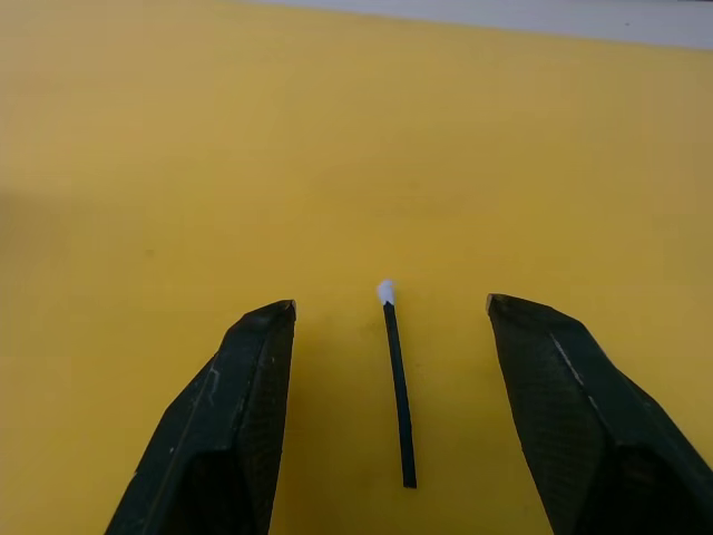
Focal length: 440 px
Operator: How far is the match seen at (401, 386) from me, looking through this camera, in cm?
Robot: 10.1 centimeters.
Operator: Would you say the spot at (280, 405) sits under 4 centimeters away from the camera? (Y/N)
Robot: N.
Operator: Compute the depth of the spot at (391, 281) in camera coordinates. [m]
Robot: 0.121 meters.
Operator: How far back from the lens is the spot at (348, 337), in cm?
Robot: 11.0 centimeters.
